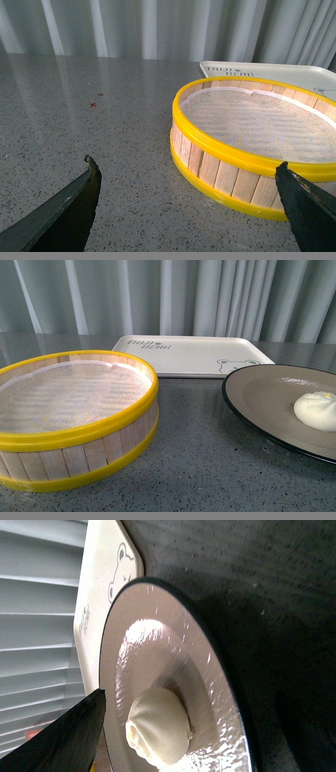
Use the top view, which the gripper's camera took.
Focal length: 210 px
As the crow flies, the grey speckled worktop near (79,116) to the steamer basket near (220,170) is twenty-six centimetres.
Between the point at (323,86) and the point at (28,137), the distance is sixty-seven centimetres.
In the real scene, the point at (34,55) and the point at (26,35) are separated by six centimetres, point to point.
